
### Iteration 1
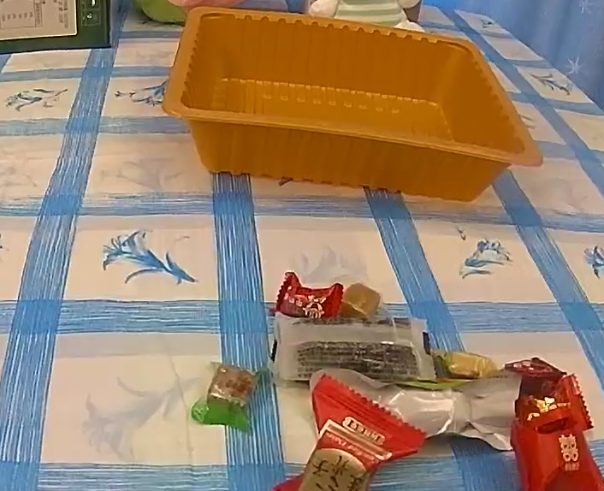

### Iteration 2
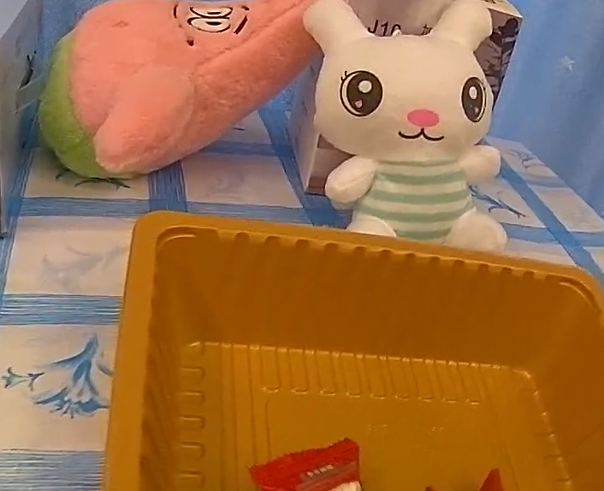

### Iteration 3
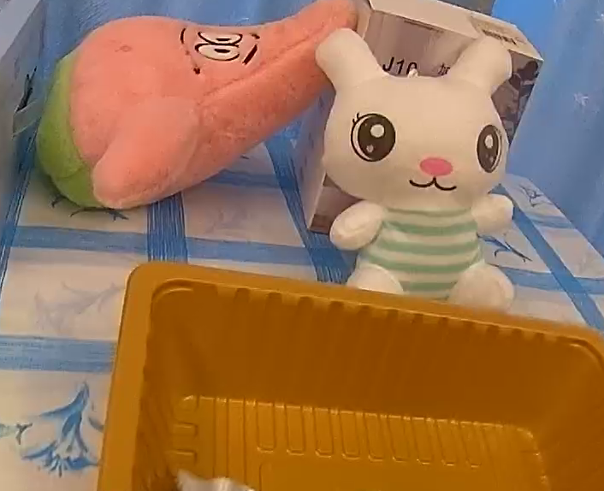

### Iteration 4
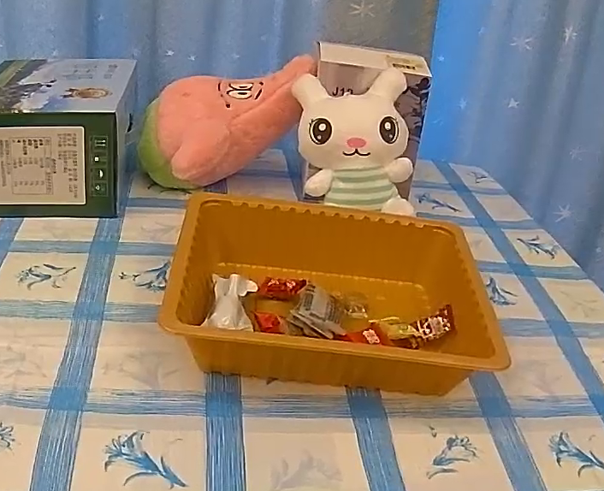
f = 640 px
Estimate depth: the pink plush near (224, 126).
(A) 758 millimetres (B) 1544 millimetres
(A)

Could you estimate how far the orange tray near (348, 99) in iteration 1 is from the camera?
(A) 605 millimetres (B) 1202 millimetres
(A)

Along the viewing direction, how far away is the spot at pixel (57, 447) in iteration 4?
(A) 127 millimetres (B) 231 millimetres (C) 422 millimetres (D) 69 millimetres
(C)

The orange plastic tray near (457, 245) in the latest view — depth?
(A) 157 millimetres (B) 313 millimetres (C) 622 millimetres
(C)

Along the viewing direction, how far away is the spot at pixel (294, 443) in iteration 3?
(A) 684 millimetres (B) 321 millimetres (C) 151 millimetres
(B)

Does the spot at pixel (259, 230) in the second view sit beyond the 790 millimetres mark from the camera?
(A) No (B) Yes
(A)

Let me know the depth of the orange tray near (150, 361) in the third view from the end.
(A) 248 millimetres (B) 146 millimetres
(A)

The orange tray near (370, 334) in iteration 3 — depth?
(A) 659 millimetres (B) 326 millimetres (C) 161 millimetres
(B)

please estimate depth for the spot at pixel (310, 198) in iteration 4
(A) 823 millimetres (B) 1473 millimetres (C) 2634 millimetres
(A)

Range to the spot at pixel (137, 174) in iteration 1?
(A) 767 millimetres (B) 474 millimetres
(B)

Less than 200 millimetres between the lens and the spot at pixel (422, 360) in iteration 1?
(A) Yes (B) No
(B)

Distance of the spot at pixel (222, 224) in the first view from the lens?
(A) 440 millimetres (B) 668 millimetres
(A)

